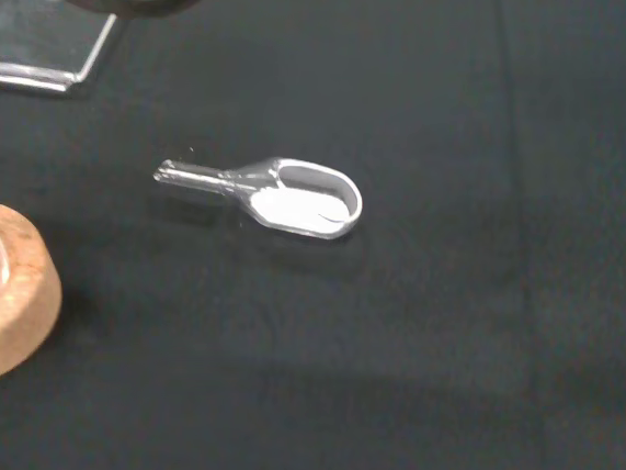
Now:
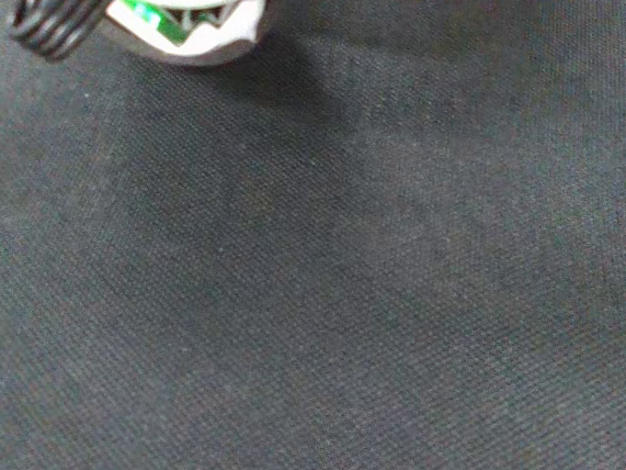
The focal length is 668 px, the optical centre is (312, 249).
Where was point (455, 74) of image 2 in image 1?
[349, 285]
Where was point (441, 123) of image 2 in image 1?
[344, 305]
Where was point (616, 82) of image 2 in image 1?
[407, 288]
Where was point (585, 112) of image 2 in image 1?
[396, 300]
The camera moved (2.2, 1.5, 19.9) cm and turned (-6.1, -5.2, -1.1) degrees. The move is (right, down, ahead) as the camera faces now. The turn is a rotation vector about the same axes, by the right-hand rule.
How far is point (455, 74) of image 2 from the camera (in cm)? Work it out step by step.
Same point in image 1: (349, 285)
Lens distortion: small
Without the rotation = (349, 285) rotated by (6.1, 5.2, 1.1) degrees = (410, 215)
Disparity in y = 215 - 74 = 141 px
Pixels from centre = 215 - 249 = -34 px
Depth = (focal length * move down - pixels from centre * move ahead) / disparity = (668 * 1.5 - (-34) * 19.9) / 141 = (1002 - (-676.6)) / 141 = 1678.6 / 141 = 11.9 cm
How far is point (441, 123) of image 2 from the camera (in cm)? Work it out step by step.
Same point in image 1: (344, 305)
Lens distortion: small
Without the rotation = (344, 305) rotated by (6.1, 5.2, 1.1) degrees = (405, 235)
Disparity in y = 235 - 123 = 112 px
Pixels from centre = 235 - 249 = -14 px
Depth = (focal length * move down - pixels from centre * move ahead) / disparity = (668 * 1.5 - (-14) * 19.9) / 112 = (1002 - (-278.6)) / 112 = 1280.6 / 112 = 11.4 cm
